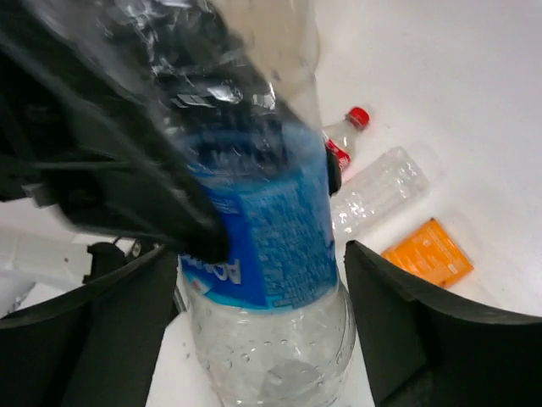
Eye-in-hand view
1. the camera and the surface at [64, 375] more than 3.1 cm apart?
yes
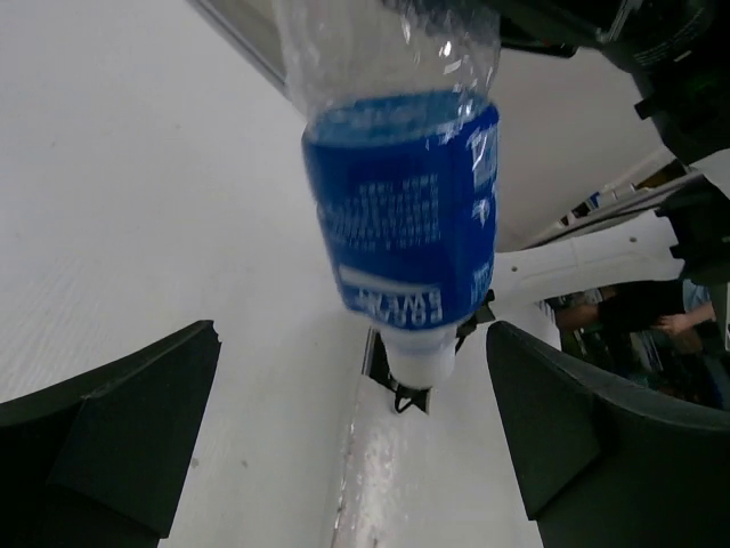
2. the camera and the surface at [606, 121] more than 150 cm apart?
no
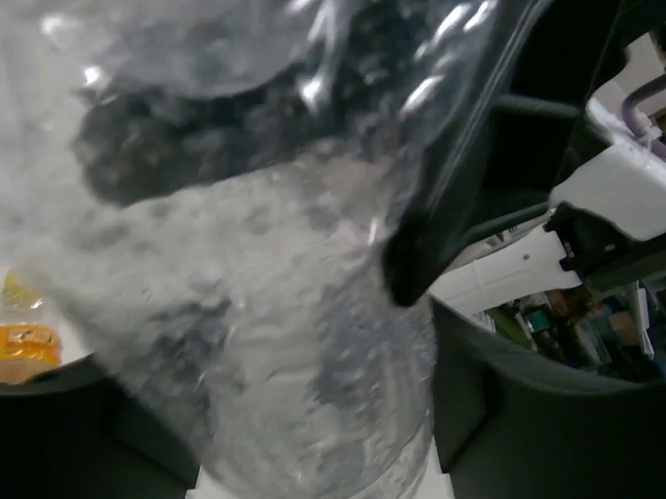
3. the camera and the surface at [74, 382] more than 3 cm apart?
yes
